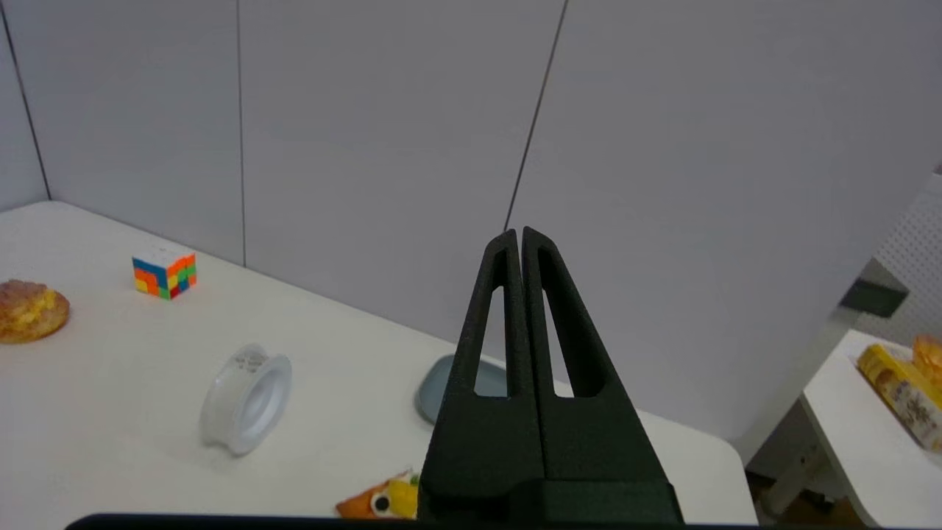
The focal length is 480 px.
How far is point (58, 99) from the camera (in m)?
0.737
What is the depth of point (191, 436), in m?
0.508
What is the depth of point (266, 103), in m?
0.641
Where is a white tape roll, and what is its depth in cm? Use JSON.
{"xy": [246, 396], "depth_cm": 46.1}
